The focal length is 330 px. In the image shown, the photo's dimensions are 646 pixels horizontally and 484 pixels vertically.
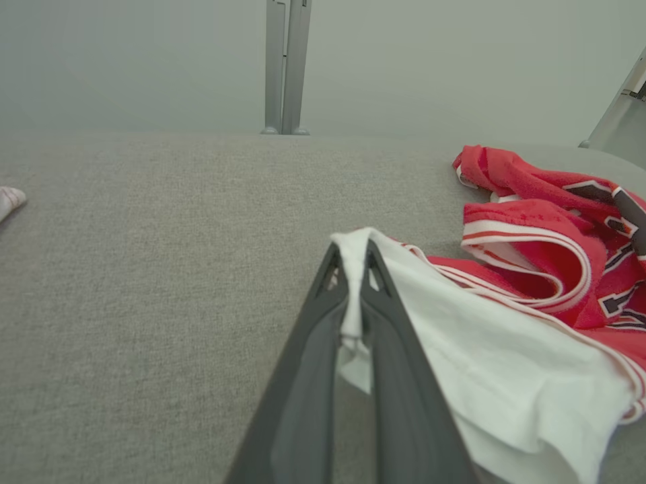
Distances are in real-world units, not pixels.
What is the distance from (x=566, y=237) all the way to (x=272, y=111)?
23.82 inches

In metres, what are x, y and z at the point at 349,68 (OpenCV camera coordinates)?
(0.053, -0.348, 0.639)

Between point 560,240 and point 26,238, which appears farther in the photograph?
point 26,238

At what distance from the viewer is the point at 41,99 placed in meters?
0.541

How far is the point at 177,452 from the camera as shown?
5.47 inches

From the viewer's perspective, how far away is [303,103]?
26.25 inches

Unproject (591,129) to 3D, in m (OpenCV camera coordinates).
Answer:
(0.825, -0.346, 0.928)

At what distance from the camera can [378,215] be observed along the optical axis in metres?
0.269

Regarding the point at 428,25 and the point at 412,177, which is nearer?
the point at 412,177

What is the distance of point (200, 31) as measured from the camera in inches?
21.27

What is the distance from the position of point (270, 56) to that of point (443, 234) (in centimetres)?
51.1

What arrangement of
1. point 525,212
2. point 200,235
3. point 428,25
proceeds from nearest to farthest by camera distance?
1. point 525,212
2. point 200,235
3. point 428,25

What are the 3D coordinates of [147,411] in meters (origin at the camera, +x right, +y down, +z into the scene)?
(-0.077, 0.074, 0.148)

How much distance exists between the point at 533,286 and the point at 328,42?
1.924 feet

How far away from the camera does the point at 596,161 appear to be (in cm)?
46.9

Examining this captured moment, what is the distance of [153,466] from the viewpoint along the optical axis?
0.135m

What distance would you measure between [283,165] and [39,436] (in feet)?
0.821

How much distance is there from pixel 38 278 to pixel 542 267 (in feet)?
0.937

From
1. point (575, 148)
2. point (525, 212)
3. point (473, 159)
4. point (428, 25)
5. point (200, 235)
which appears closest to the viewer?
point (525, 212)

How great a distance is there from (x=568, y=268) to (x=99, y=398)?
0.242 meters

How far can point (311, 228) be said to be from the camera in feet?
0.805

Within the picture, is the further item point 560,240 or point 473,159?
point 473,159

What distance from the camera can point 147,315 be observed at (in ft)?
0.589
